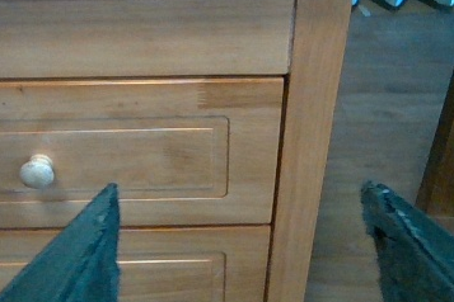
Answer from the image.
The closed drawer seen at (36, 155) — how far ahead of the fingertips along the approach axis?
Around 23.5 cm forward.
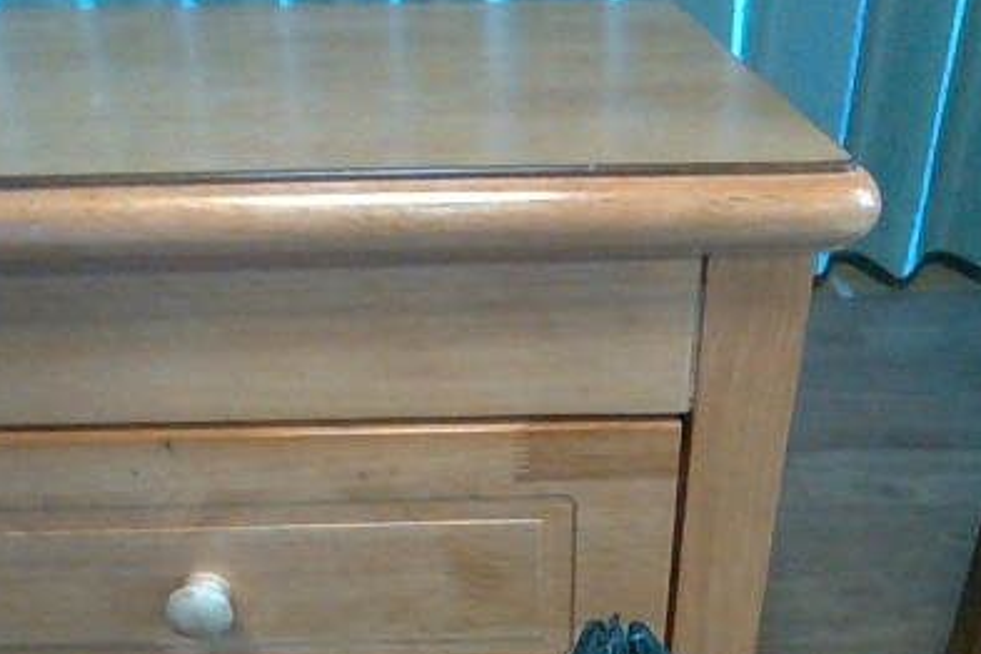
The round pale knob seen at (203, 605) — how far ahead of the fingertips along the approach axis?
Around 21.7 cm forward.
